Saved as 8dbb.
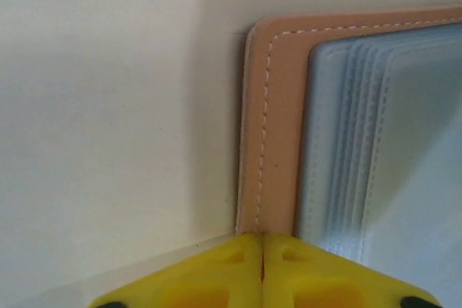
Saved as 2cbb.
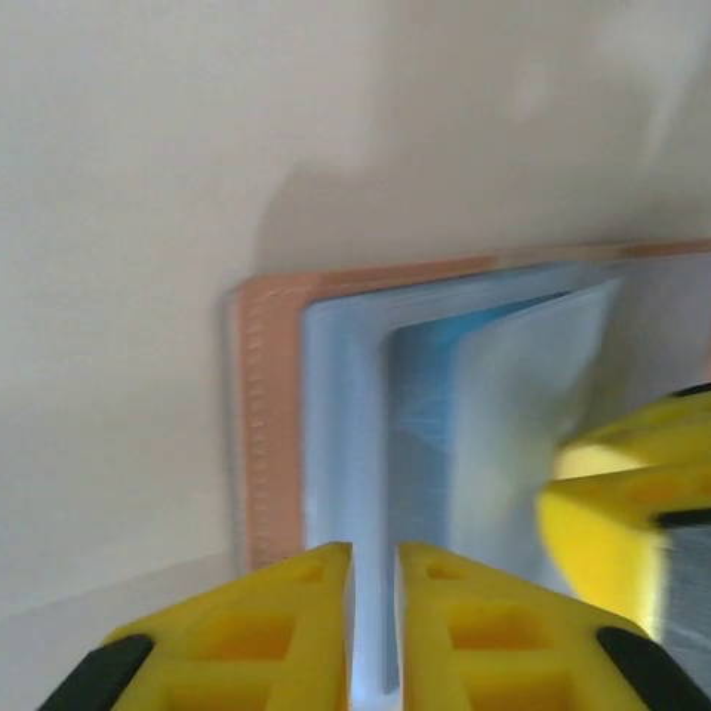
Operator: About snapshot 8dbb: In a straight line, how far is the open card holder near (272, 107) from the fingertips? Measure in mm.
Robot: 36 millimeters
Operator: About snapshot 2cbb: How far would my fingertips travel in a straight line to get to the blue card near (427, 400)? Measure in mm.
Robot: 36 millimeters
